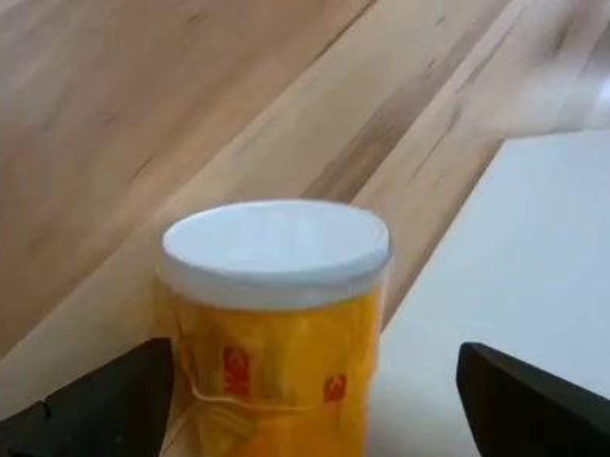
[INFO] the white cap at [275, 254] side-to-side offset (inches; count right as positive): -0.4
